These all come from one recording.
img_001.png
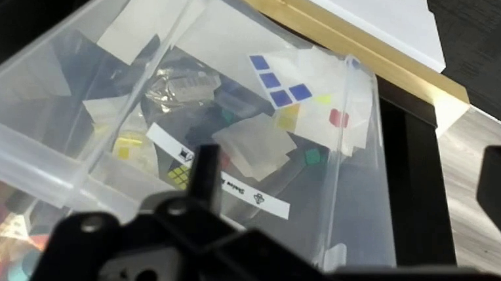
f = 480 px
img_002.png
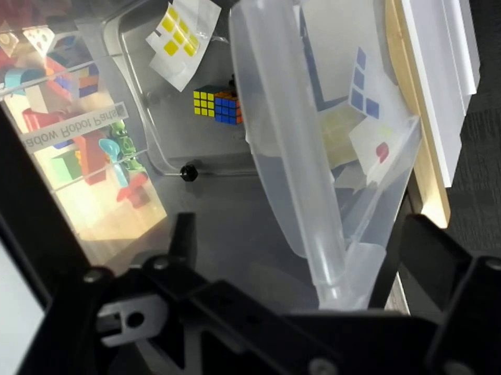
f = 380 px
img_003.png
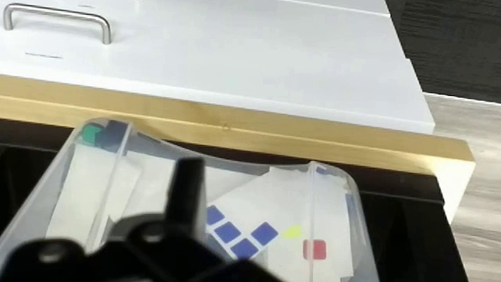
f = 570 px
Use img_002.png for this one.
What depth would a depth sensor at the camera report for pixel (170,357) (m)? It's about 0.107 m away.
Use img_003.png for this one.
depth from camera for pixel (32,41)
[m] That's 0.585 m.
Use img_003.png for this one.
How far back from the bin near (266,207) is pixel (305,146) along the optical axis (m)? By about 0.075 m.
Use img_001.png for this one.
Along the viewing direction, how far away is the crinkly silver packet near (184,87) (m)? About 0.324 m.
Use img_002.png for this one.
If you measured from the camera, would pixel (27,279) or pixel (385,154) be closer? Pixel (27,279) is nearer the lens.
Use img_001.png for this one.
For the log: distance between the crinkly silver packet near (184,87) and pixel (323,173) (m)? Looks like 0.111 m.
